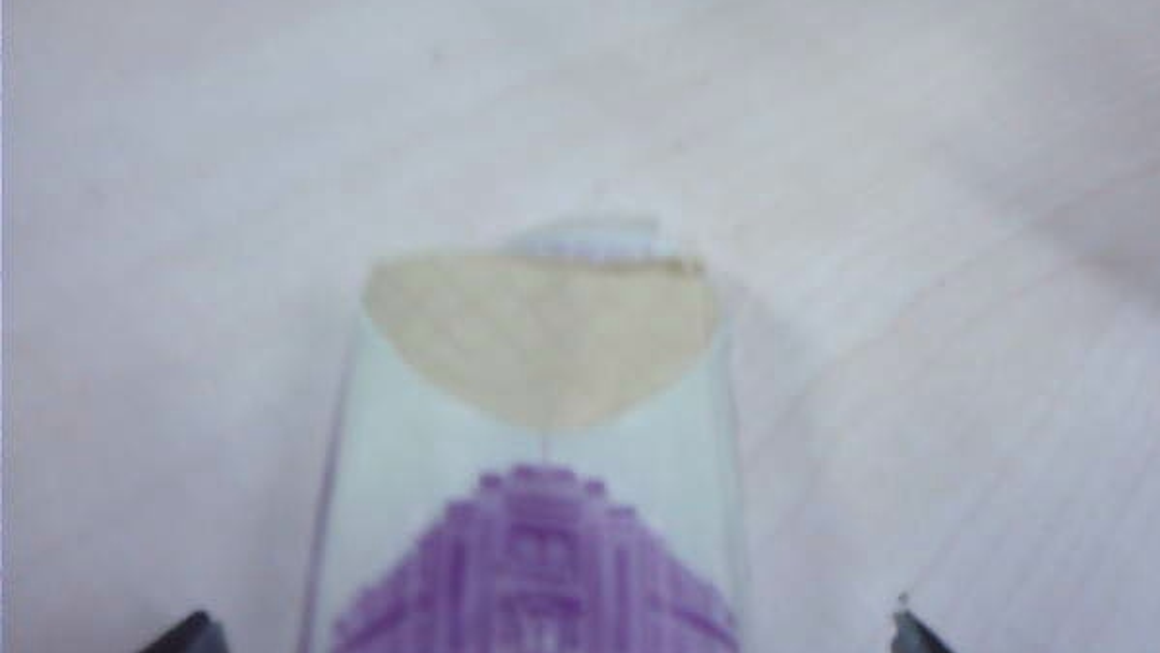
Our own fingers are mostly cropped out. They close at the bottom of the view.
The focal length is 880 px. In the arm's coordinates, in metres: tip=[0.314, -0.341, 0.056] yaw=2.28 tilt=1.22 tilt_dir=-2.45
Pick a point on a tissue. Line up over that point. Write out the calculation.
Tissue: at (545, 334)
Where the gripper would land: (550, 641)
Offset right in the image ≈ -0.004 m
Offset up in the image ≈ 0.039 m
Image right, in the arm's axes = (cos(yaw), sin(yaw)) = (cos(2.28), sin(2.28)) = (-0.651, 0.759)
Image up, in the arm's axes = (-sin(yaw), cos(yaw)) = (-0.759, -0.651)
Move = offset right * image right + offset up * image up = -0.004 * (-0.651, 0.759) + 0.039 * (-0.759, -0.651) = (-0.027, -0.028) m
Target = tip + move = (0.314, -0.341) + (-0.027, -0.028) = (0.287, -0.369) m
Length of the move = sqrt((-0.027)^2 + (-0.028)^2) = 0.039 m
Lined up already (within 0.02 m)? 0.039 >= 0.02, so no
